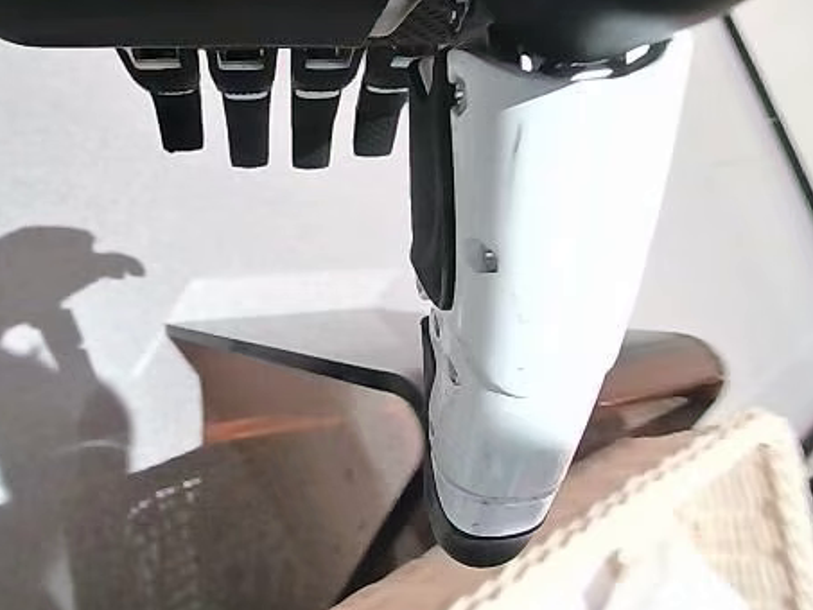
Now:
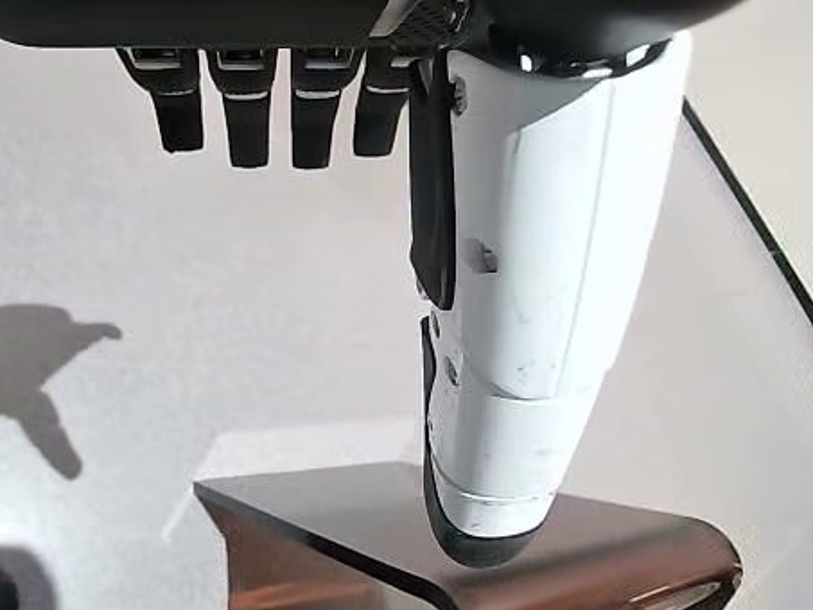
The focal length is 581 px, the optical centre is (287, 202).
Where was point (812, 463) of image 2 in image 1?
[780, 321]
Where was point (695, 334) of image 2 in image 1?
[682, 197]
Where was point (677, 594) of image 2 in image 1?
[658, 401]
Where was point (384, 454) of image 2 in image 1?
[360, 301]
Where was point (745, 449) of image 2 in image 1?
[719, 306]
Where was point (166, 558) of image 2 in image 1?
[137, 394]
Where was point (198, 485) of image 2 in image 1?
[170, 326]
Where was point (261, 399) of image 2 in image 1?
[234, 245]
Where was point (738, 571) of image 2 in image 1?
[722, 382]
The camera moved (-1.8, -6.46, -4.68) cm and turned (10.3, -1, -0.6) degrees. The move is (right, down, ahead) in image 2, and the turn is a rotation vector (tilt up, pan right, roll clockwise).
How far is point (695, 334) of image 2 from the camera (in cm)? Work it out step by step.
In image 1: (682, 197)
Lens distortion: small
Corrected for the turn = (682, 197) rotated by (-10.3, 1, 0.6) degrees = (703, 307)
Shift in y = 307 - 334 = -27 px
Pixels from centre = 307 - 202 = 105 px
Depth = (focal length × move down - pixels from centre × move ahead) / shift = (581 × (-6.46) - 105 × (-4.68)) / (-27) = (-3753.26 - (-491.4)) / (-27) = -3261.86 / (-27) = 120.8 cm
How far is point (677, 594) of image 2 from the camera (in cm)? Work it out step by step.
In image 1: (658, 401)
Lens distortion: small
Corrected for the turn = (658, 401) rotated by (-10.3, 1, 0.6) degrees = (702, 535)
Shift in y = 535 - 594 = -59 px
Pixels from centre = 535 - 202 = 333 px
Depth = (focal length × move down - pixels from centre × move ahead) / shift = (581 × (-6.46) - 333 × (-4.68)) / (-59) = (-3753.26 - (-1558.44)) / (-59) = -2194.82 / (-59) = 37.2 cm
